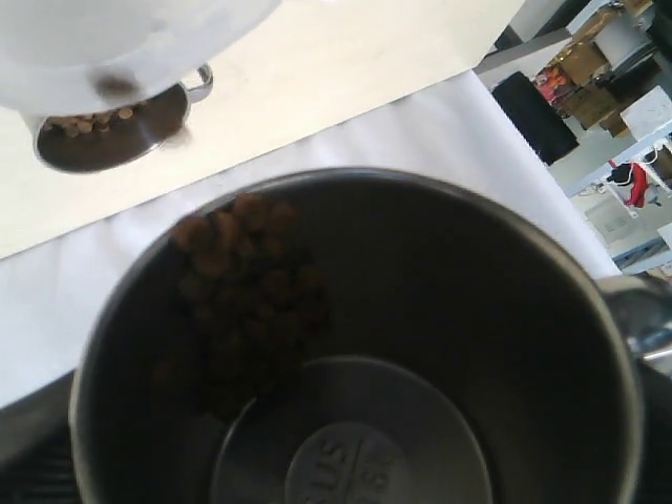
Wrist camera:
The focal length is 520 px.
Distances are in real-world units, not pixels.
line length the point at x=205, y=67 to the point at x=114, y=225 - 11.2 inches
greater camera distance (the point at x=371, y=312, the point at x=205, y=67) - the point at x=205, y=67
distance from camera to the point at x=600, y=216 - 134.4 inches
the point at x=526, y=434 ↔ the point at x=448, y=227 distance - 1.7 inches
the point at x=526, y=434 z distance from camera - 4.0 inches
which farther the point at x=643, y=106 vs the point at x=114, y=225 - the point at x=643, y=106
